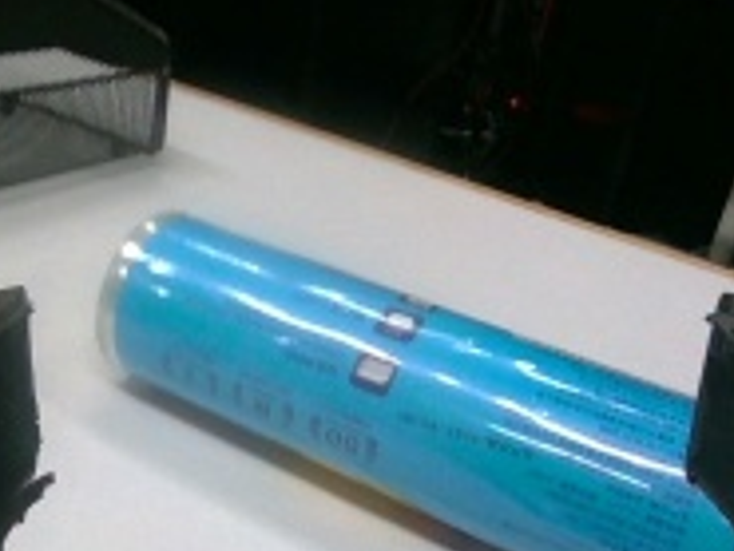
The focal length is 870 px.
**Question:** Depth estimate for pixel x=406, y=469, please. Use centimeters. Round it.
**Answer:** That's 24 cm.

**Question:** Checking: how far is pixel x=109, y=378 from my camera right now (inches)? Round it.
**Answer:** It's roughly 12 in from the lens.

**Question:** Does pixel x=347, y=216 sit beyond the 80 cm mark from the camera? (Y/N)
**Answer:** N

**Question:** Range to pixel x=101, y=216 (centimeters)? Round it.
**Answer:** Maybe 43 cm.

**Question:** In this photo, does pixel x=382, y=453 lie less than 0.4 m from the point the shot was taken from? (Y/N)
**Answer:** Y

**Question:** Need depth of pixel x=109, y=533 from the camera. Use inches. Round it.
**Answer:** That's 9 in.

